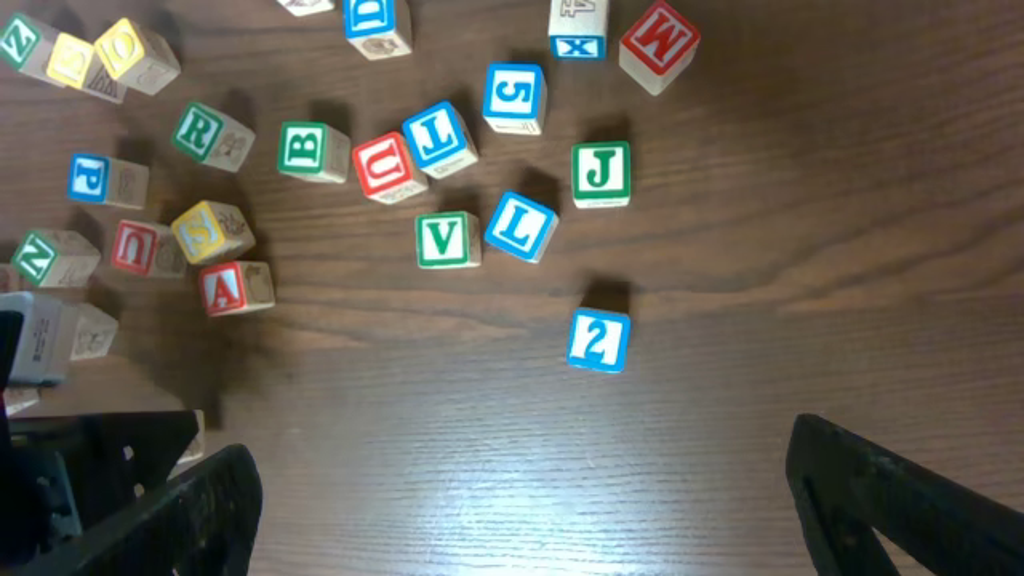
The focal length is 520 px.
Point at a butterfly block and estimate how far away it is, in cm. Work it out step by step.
Position in the image: (236, 285)
Opposite edges: (232, 263), (240, 312)
Span in the image = √((240 - 232)² + (312 - 263)²) = 50 px
True span ≈ 3.0 cm
Distance = focal length · true span / span in the image = 520 · 3.0 / 50 = 31.2 cm
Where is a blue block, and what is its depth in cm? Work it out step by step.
Position in the image: (90, 167)
Opposite edges: (85, 202), (92, 156)
Span in the image = √((92 - 85)² + (202 - 156)²) = 47 px
True span ≈ 3.0 cm
Distance = focal length · true span / span in the image = 520 · 3.0 / 47 = 33.2 cm
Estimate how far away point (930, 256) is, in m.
0.271
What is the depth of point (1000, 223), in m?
0.265
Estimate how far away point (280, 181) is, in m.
0.342
